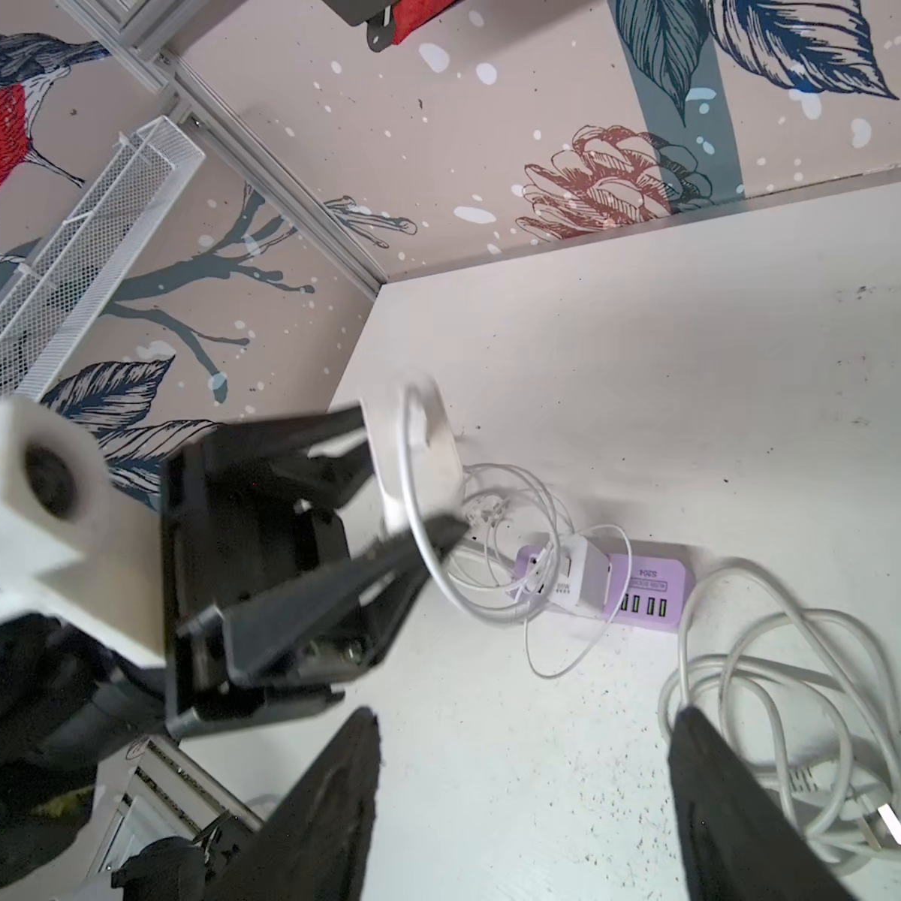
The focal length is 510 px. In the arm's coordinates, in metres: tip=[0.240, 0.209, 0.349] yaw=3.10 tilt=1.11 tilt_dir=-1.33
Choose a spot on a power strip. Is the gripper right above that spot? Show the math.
Power strip: at (655, 577)
Spot straight below the gripper: (762, 773)
Gap right in the image ~ -0.046 m
Gap up in the image ~ 0.126 m
Image right, in the arm's axes = (cos(yaw), sin(yaw)) = (cos(3.10), sin(3.10)) = (-0.999, 0.042)
Image up, in the arm's axes = (-sin(yaw), cos(yaw)) = (-0.042, -0.999)
Move = gap right * image right + gap up * image up = -0.046 * (-0.999, 0.042) + 0.126 * (-0.042, -0.999) = (0.041, -0.128) m
Goal = tip + move = (0.240, 0.209) + (0.041, -0.128) = (0.281, 0.081) m
Distance to move = sqrt(0.041**2 + (-0.128)**2) = 0.134 m
Lined up (within 0.02 m)? 0.134 >= 0.02, so no
